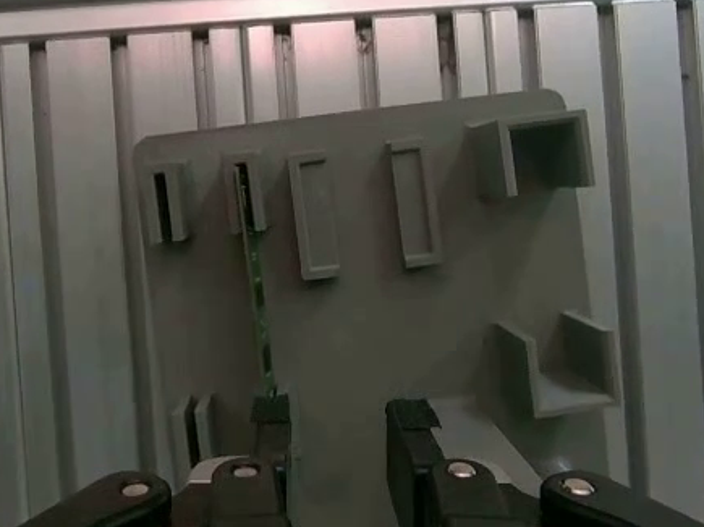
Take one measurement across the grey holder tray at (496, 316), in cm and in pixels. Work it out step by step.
Actual size ≈ 20.5 cm
Edge pixels: (157, 361), (588, 307)
Apparent size = √((588 − 157)² + (361 − 307)²) = 434 px
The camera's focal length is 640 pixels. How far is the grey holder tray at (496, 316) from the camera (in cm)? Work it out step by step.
Distance = focal length × actual size ÷ apparent size = 640 × 20.5 ÷ 434 = 30.2 cm
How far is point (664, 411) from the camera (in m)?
0.309
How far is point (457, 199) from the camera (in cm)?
30.2
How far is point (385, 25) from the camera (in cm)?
31.0
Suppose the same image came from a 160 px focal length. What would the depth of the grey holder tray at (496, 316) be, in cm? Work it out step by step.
Distance = focal length × actual size ÷ apparent size = 160 × 20.5 ÷ 434 = 7.6 cm
